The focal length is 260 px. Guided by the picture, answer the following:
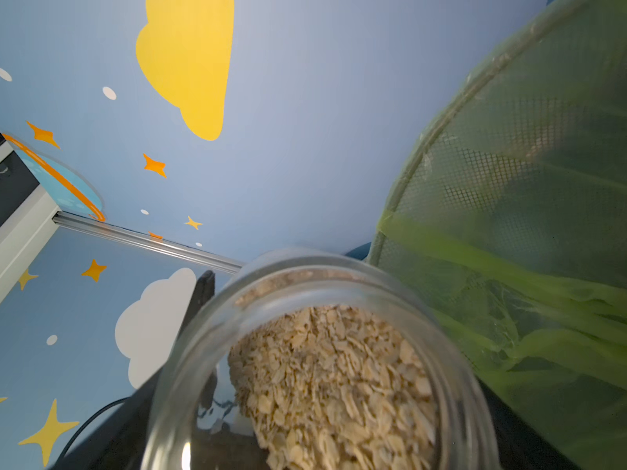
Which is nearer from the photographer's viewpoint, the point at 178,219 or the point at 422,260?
the point at 422,260

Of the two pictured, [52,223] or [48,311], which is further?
[52,223]

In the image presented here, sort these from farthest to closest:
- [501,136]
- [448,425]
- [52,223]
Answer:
1. [52,223]
2. [501,136]
3. [448,425]

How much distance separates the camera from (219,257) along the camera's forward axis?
809 mm

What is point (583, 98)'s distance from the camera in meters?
0.157

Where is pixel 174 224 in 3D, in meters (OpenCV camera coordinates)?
(-0.375, -0.028, 0.694)

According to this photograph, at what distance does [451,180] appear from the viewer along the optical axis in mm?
215

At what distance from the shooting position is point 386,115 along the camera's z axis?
0.395 meters

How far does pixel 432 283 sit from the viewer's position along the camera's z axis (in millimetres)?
237

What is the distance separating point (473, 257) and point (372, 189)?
304 mm

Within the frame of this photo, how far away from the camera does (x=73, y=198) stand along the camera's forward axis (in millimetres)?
662

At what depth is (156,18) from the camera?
0.322 metres

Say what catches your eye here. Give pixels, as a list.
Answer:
- open jar (316,285)
- oatmeal (331,374)

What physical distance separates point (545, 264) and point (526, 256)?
0.017 meters

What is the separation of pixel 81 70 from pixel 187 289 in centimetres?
56.4

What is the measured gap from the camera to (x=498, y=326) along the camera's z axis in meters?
0.230

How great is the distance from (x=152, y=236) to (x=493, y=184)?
2.726 feet

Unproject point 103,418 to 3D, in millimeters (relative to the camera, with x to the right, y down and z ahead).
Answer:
(-492, 399, 617)
